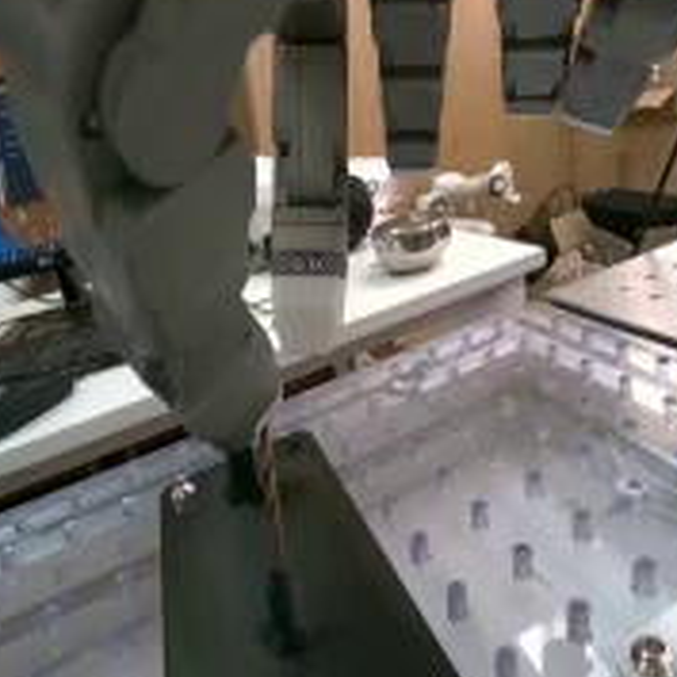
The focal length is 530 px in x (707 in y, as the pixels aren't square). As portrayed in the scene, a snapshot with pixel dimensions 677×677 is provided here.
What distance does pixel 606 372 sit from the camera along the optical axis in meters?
0.26

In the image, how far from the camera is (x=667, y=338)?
0.887 ft

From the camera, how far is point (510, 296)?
0.69 m

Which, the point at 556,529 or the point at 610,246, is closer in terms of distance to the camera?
the point at 556,529

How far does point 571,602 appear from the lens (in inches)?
6.29

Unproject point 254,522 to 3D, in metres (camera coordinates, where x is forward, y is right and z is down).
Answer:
(0.203, -0.031, 0.052)

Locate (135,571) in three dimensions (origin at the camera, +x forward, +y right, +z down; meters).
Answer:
(0.218, -0.081, 0.070)

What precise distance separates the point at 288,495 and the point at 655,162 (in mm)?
2895

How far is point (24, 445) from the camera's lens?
52.5cm

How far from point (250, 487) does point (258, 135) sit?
230.2 cm

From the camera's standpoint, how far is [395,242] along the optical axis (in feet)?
2.35

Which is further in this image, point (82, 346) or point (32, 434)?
point (82, 346)

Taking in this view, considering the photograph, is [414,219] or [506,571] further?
[414,219]

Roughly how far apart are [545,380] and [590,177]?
9.989ft

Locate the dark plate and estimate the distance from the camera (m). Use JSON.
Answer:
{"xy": [349, 648], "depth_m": 0.146}

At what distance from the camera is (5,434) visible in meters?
0.54

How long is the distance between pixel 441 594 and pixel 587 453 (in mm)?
86

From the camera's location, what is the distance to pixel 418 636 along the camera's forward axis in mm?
144
